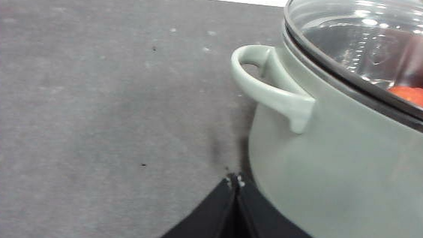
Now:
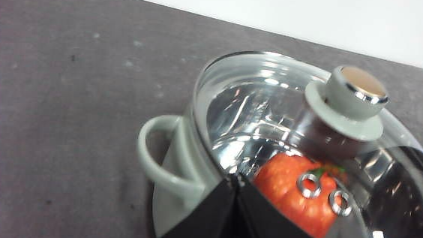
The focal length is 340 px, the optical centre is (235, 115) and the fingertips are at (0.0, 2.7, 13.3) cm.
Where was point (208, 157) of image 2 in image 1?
[316, 64]
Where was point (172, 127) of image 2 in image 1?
[265, 56]
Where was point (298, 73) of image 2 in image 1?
[397, 9]
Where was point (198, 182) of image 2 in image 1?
[306, 95]
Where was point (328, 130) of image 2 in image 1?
out of view
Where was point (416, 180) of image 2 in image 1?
out of view
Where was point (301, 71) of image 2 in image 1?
[401, 7]
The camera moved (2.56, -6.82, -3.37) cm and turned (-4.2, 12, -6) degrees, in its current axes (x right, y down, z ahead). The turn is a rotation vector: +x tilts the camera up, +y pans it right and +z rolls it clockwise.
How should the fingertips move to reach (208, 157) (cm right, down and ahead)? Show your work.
Match in image 1: (316, 64)
Lens distortion: small
With the camera's turn undone = (316, 64) rotated by (4.2, -12, 6) degrees = (250, 45)
Parallax in y = 45 - 157 = -112 px
Pixels from centre = 45 - 115 = -70 px
Depth = (focal length * move down - pixels from centre * move ahead) / parallax = (340 * (-6.82) - (-70) * (-3.37)) / (-112) = (-2318.8 - 235.9) / (-112) = -2554.7 / (-112) = 22.8 cm
Right of the camera = (x - centre x) * depth / focal length = (208 - 235) * 22.8 / 340 = -1.8 cm
Down from the camera = (y - centre y) * depth / focal length = (157 - 115) * 22.8 / 340 = 2.8 cm
From the fingertips = (right, down, depth) - fingertips = (-1.8, 2.8, 22.8) - (0.0, 2.7, 13.3) = (-1.8, 0.1, 9.5) cm
Would the fingertips close on that exact spot? no
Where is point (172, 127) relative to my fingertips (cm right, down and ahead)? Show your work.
Match in image 1: (265, 56)
Lens distortion: small
With the camera's turn undone = (265, 56) rotated by (4.2, -12, 6) degrees = (201, 30)
Parallax in y = 30 - 127 = -97 px
Pixels from centre = 30 - 115 = -85 px
Depth = (focal length * move down - pixels from centre * move ahead) / parallax = (340 * (-6.82) - (-85) * (-3.37)) / (-97) = (-2318.8 - 286.45) / (-97) = -2605.25 / (-97) = 26.9 cm
Right of the camera = (x - centre x) * depth / focal length = (172 - 235) * 26.9 / 340 = -5.0 cm
Down from the camera = (y - centre y) * depth / focal length = (127 - 115) * 26.9 / 340 = 0.9 cm
From the fingertips = (right, down, depth) - fingertips = (-5.0, 0.9, 26.9) - (0.0, 2.7, 13.3) = (-5.0, -1.8, 13.6) cm
Would the fingertips close on that exact spot? no
